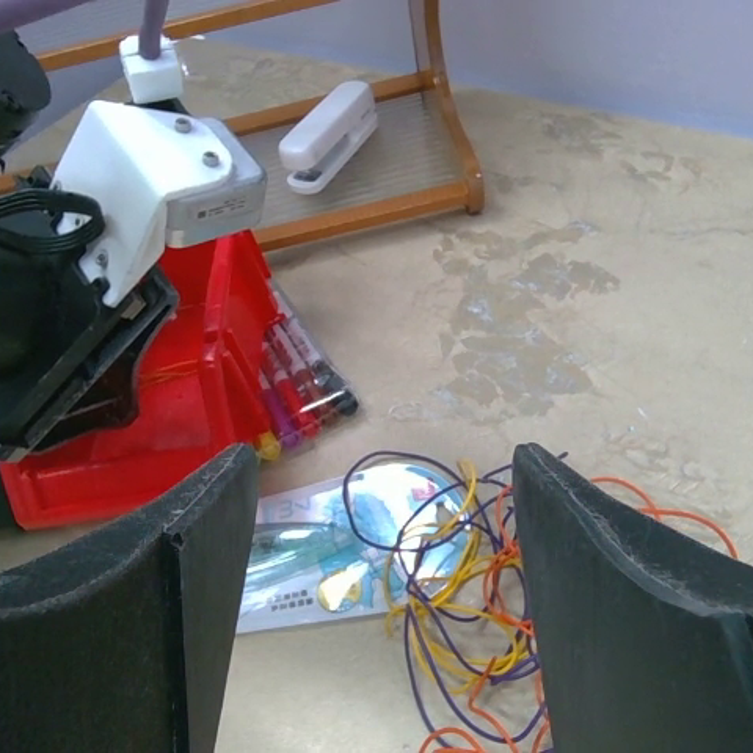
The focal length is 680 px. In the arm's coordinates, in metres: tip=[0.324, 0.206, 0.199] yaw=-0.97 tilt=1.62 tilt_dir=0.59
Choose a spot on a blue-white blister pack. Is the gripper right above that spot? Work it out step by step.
Blue-white blister pack: pixel (325, 542)
Spot straight below the gripper: (465, 712)
Gap right in the image ≈ -0.064 m
Gap up in the image ≈ 0.084 m
Image right, in the arm's axes = (cos(yaw), sin(yaw)) = (cos(-0.97), sin(-0.97)) = (0.565, -0.825)
Image up, in the arm's axes = (-sin(yaw), cos(yaw)) = (0.825, 0.565)
Move = gap right * image right + gap up * image up = -0.064 * (0.565, -0.825) + 0.084 * (0.825, 0.565) = (0.033, 0.100) m
Target = tip + move = (0.324, 0.206) + (0.033, 0.100) = (0.357, 0.306) m
Distance to move = sqrt(0.033^2 + 0.100^2) = 0.105 m
Lined up (within 0.02 m)? 0.105 >= 0.02, so no
